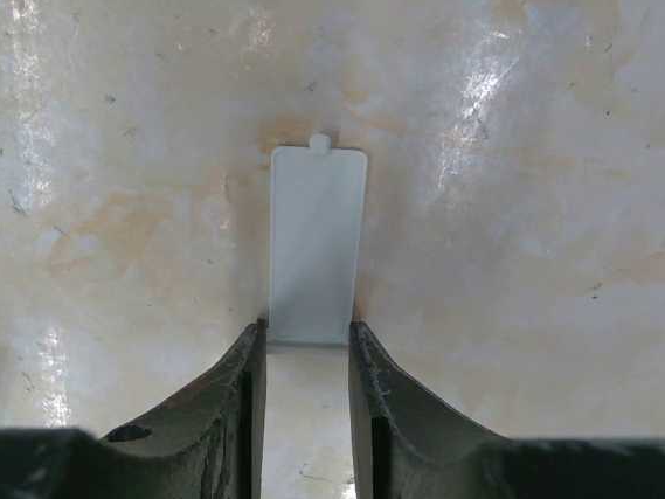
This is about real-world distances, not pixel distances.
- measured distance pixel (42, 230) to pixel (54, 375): 51mm
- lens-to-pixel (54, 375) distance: 156mm
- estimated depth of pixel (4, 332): 149mm
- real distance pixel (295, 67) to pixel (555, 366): 118mm
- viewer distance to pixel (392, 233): 137mm
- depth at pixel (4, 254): 137mm
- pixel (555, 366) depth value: 158mm
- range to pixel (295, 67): 118mm
